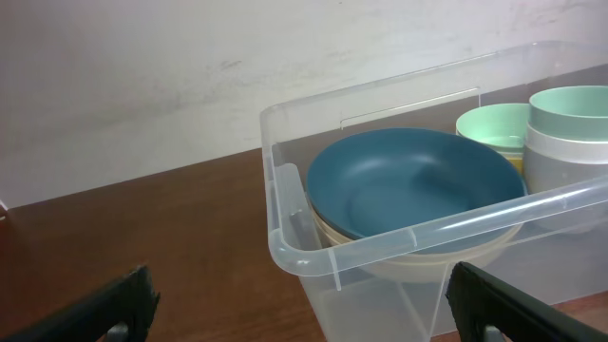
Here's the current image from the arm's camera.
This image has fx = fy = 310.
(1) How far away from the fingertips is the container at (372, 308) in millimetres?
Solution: 142
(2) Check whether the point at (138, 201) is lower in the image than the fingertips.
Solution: No.
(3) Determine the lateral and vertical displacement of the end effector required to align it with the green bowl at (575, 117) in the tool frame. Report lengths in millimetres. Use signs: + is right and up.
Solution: +204, +8
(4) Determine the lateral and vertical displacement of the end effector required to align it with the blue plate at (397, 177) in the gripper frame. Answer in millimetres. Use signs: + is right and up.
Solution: +113, -100
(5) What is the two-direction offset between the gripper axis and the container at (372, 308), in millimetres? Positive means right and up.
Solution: +48, -108
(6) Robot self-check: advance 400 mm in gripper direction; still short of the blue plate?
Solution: No.
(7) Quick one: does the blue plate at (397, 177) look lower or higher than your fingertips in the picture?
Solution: Higher.
